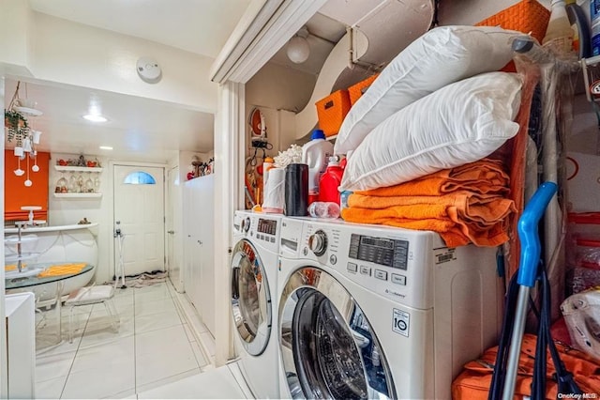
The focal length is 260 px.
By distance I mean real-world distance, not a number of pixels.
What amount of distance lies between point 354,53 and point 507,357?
141cm

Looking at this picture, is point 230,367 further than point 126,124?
No

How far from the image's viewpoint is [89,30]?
1.41 metres

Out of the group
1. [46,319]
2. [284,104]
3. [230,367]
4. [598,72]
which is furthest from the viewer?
[46,319]

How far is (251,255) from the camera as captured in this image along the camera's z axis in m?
1.26

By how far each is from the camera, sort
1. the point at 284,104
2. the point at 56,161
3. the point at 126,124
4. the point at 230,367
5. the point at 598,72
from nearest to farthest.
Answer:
1. the point at 598,72
2. the point at 230,367
3. the point at 284,104
4. the point at 126,124
5. the point at 56,161

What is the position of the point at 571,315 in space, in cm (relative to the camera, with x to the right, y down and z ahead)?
(63, 27, 59)

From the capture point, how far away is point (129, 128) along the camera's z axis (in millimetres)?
2670

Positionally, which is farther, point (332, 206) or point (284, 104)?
point (284, 104)

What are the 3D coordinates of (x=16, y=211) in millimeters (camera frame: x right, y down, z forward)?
(-4003, 165, 3600)

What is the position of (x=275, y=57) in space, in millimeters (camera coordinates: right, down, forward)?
(-189, -1082, 1943)

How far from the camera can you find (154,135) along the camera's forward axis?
298cm

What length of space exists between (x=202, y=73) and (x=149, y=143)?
210 cm

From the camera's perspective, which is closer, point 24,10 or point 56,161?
point 24,10

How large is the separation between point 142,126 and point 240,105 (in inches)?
57.2

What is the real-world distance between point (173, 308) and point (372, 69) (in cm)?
352

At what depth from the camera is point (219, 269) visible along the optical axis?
1.81 metres

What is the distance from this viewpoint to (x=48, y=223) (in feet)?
12.8

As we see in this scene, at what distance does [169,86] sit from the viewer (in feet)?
5.32

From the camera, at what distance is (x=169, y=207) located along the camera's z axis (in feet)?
15.8

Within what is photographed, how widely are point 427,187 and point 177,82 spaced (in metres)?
1.68

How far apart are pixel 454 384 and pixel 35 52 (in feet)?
7.09

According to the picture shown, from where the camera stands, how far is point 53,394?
186 cm
